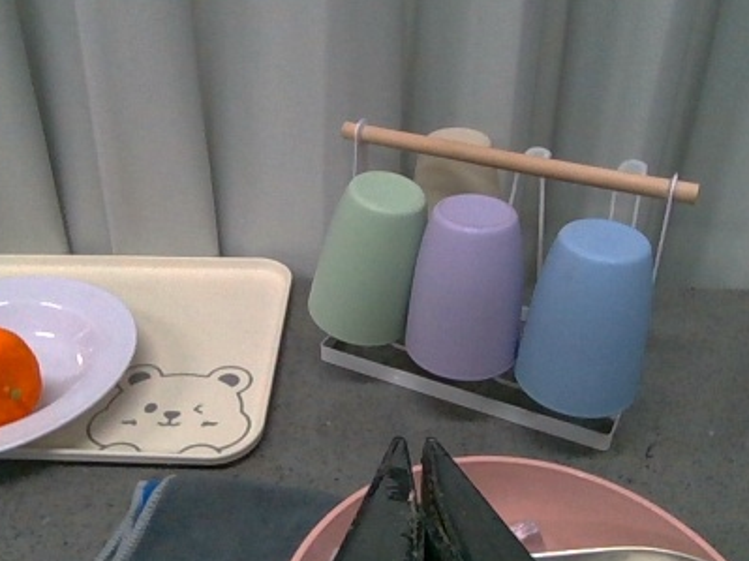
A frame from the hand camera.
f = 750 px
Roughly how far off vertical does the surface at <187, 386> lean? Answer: around 89 deg
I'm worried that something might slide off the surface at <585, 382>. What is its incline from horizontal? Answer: around 85 deg
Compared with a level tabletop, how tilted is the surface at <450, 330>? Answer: around 86 deg
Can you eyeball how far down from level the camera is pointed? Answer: around 30 deg
